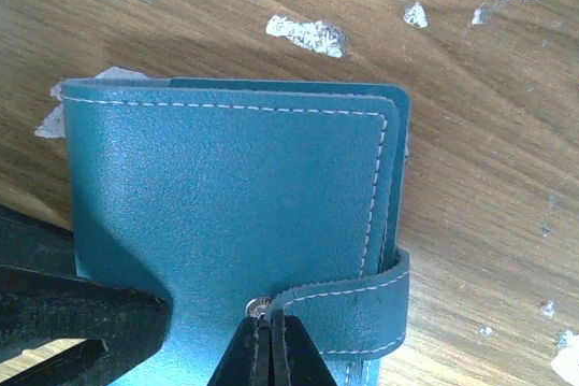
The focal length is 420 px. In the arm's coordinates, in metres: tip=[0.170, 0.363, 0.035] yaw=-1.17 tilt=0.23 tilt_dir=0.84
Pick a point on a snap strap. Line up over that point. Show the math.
Snap strap: pixel (353, 306)
Where the gripper would land: (279, 288)
Gap right in the picture ~ 0.019 m
Gap up in the picture ~ 0.006 m (measured parallel to the ground, though from here the point appears below the landing spot)
Picture right, in the arm's axes = (cos(yaw), sin(yaw)) = (cos(-1.17), sin(-1.17)) = (0.390, -0.921)
Picture up, in the arm's axes = (-sin(yaw), cos(yaw)) = (0.921, 0.390)
Move = gap right * picture right + gap up * picture up = 0.019 * (0.390, -0.921) + 0.006 * (0.921, 0.390) = (0.013, -0.015) m
Goal = tip + move = (0.170, 0.363) + (0.013, -0.015) = (0.183, 0.348) m
Length of the move = sqrt(0.013**2 + (-0.015)**2) = 0.01985 m
Already lined up (within 0.02 m)? 0.01985 < 0.02, so yes
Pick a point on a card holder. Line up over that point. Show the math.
Card holder: pixel (226, 184)
Where the gripper would land: (279, 288)
Gap right in the picture ~ -0.010 m
Gap up in the picture ~ 0.036 m
Picture right, in the arm's axes = (cos(yaw), sin(yaw)) = (cos(-1.17), sin(-1.17)) = (0.390, -0.921)
Picture up, in the arm's axes = (-sin(yaw), cos(yaw)) = (0.921, 0.390)
Move = gap right * picture right + gap up * picture up = -0.010 * (0.390, -0.921) + 0.036 * (0.921, 0.390) = (0.029, 0.023) m
Goal = tip + move = (0.170, 0.363) + (0.029, 0.023) = (0.199, 0.386) m
Length of the move = sqrt(0.029**2 + 0.023**2) = 0.037 m
Already lined up (within 0.02 m)? 0.037 >= 0.02, so no
